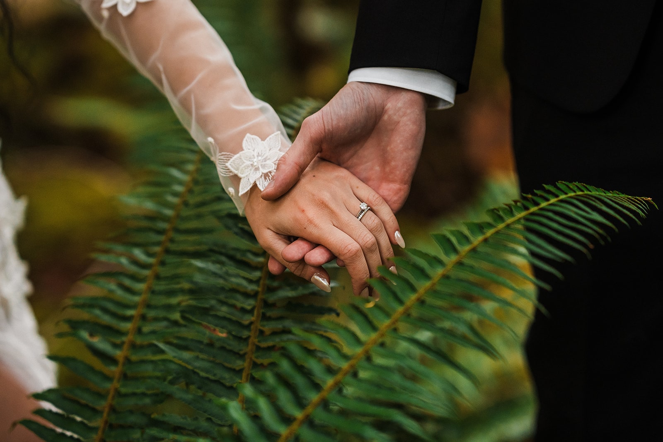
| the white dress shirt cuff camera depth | 0.657 m. |
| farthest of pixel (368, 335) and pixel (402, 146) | Pixel (402, 146). |
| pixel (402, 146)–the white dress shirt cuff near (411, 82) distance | 0.061 m. |
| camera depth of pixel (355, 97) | 0.635 m. |
